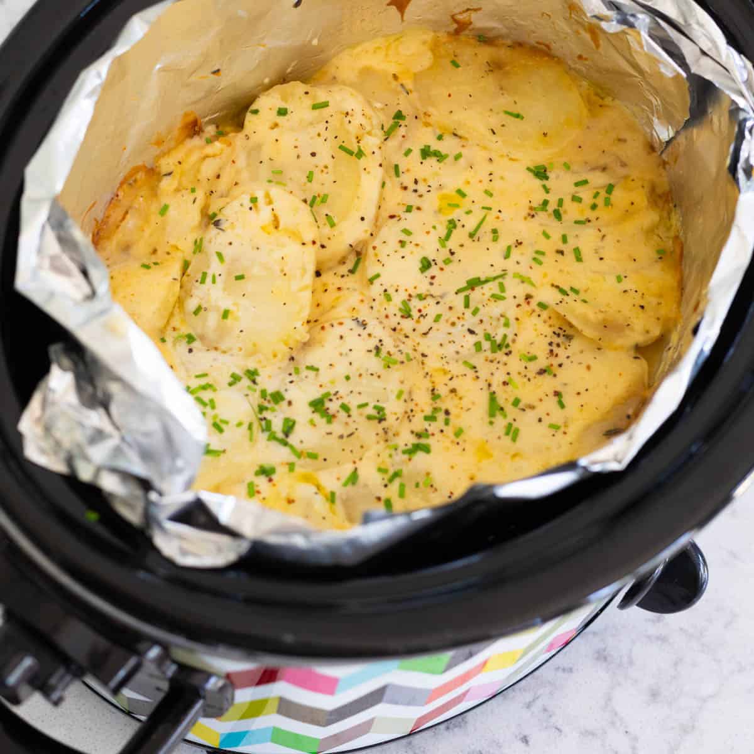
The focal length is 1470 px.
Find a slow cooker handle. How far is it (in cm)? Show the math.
Pixel: (671, 584)
Endpoints: (619, 609), (705, 563)
Apparent span = sqrt((705 - 619)^2 + (609 - 563)^2) = 98 px
True span: about 3.5 cm
Distance = focal length * true span / apparent span = 1470 * 3.5 / 98 = 52.5 cm
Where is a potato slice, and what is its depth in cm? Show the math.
Pixel: (322, 158)
Endpoints: (286, 83), (361, 240)
Apparent span = sqrt((361 - 286)^2 + (240 - 83)^2) = 174 px
True span: about 6.6 cm
Distance = focal length * true span / apparent span = 1470 * 6.6 / 174 = 55.8 cm
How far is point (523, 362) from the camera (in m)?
0.534
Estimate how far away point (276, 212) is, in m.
0.544
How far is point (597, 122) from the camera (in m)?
0.574
